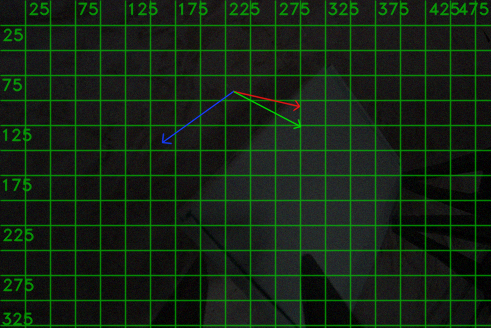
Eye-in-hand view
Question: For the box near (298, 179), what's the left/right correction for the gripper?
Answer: Right by 1.2 in

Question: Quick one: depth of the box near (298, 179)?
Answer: 5.4 in

